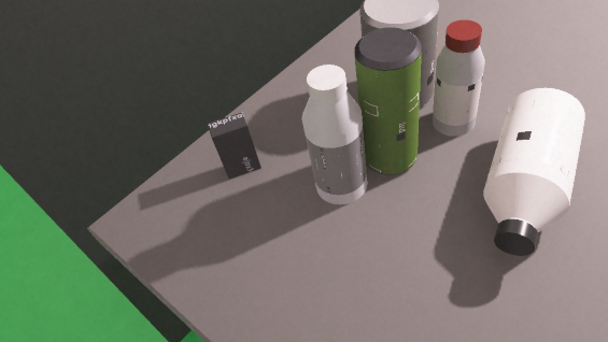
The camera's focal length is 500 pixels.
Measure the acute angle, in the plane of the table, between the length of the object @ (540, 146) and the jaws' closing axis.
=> about 66°
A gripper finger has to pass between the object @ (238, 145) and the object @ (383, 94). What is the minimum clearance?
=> about 10.4 cm
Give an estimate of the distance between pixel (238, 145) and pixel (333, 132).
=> about 11.9 cm
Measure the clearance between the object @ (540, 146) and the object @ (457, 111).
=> about 2.9 cm
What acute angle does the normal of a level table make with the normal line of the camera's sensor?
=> about 41°
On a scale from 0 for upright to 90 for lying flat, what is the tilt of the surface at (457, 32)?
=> about 89°
